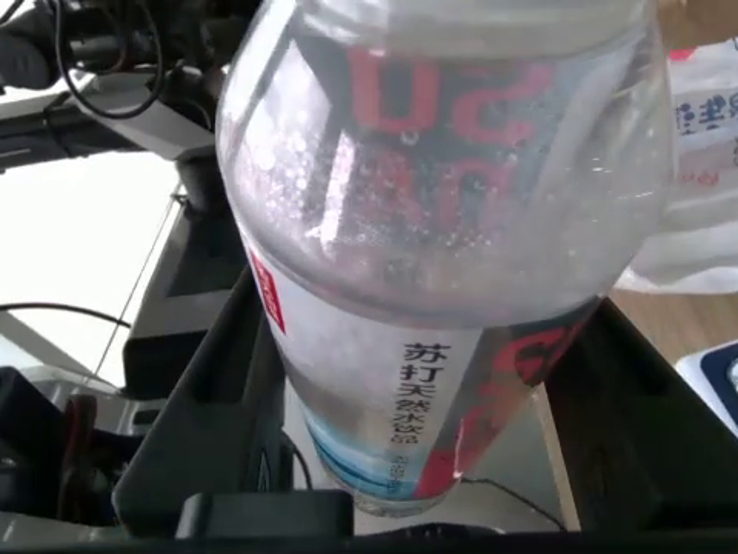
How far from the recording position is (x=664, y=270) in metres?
0.45

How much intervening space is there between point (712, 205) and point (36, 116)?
652 mm

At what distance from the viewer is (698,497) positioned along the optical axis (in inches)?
2.65

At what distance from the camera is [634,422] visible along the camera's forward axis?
0.08 m

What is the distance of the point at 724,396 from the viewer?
12.37 inches

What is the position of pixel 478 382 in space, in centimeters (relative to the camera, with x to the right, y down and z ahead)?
(1.7, 1.7, 8.0)

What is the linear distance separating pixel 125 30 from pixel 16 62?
4.44 inches

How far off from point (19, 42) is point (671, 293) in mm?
585

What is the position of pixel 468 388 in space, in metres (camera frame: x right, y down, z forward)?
(0.016, 0.018, 0.081)

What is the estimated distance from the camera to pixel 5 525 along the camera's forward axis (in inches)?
14.36

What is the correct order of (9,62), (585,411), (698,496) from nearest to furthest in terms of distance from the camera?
(698,496) → (585,411) → (9,62)

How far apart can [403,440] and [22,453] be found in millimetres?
378

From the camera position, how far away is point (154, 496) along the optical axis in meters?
0.07

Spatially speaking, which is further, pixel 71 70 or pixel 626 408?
pixel 71 70

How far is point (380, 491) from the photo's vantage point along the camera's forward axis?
125mm

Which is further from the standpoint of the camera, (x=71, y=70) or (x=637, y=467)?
(x=71, y=70)

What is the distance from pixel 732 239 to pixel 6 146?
0.69 metres

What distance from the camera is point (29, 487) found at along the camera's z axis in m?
0.38

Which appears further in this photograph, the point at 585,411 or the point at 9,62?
the point at 9,62

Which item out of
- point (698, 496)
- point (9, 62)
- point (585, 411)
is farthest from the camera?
point (9, 62)

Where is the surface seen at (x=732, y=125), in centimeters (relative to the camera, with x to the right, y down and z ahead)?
(35.2, -14.7, 48.9)

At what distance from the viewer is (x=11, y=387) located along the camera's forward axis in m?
0.34

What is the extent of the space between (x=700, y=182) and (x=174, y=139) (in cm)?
50.9
